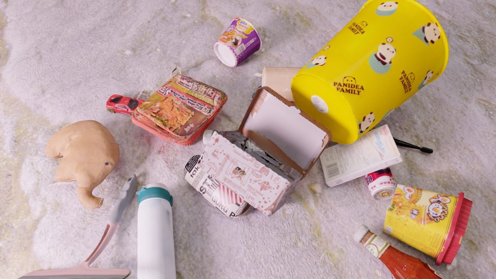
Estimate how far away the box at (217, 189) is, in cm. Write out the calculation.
Opposite edges: (187, 161), (241, 215)
Actual span ~ 15.8 cm
Apparent span = sqrt((241 - 187)**2 + (215 - 161)**2) = 76 px
Focal length ~ 360 px
Distance = focal length * actual span / apparent span = 360 * 15.8 / 76 = 74.8 cm
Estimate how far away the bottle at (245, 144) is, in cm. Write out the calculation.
Opposite edges: (202, 140), (278, 160)
Actual span ~ 17.9 cm
Apparent span = sqrt((278 - 202)**2 + (160 - 140)**2) = 79 px
Distance = focal length * actual span / apparent span = 360 * 17.9 / 79 = 81.6 cm
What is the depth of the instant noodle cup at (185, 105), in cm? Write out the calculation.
Opposite edges: (131, 120), (227, 97)
Actual span ~ 23.2 cm
Apparent span = sqrt((227 - 131)**2 + (120 - 97)**2) = 99 px
Distance = focal length * actual span / apparent span = 360 * 23.2 / 99 = 84.4 cm
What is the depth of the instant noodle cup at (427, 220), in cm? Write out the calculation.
Opposite edges: (386, 211), (464, 232)
Actual span ~ 15.1 cm
Apparent span = sqrt((464 - 386)**2 + (232 - 211)**2) = 81 px
Distance = focal length * actual span / apparent span = 360 * 15.1 / 81 = 67.1 cm
